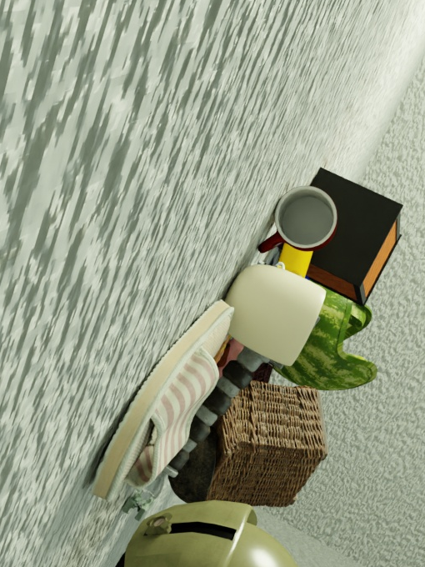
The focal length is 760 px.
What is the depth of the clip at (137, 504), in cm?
99.4
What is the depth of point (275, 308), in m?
0.83
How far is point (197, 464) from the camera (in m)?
1.13
